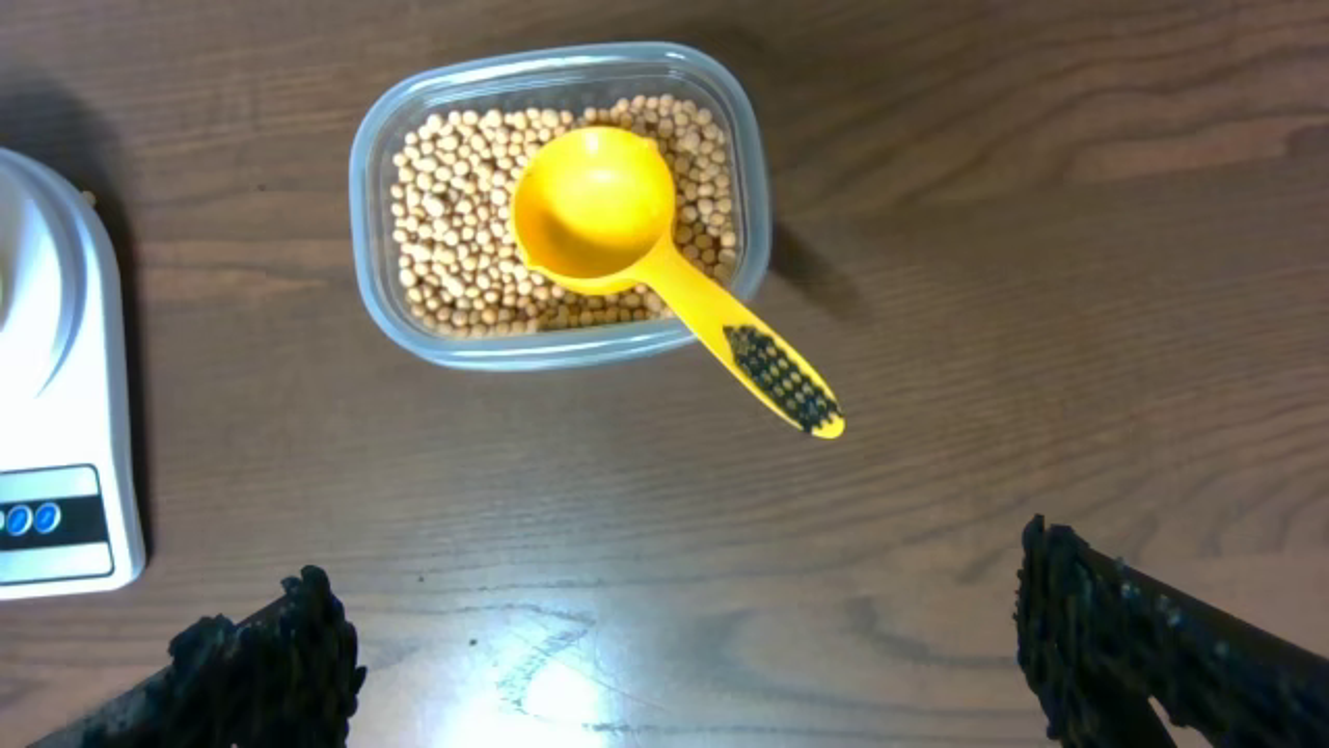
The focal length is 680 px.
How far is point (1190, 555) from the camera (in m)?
0.31
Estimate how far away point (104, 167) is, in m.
0.34
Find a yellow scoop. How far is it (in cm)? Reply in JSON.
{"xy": [592, 200], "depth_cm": 26.9}
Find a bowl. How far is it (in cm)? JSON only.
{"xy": [574, 79], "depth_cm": 26.5}
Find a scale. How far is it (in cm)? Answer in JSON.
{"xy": [71, 532], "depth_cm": 31.6}
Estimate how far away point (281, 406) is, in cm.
33.3
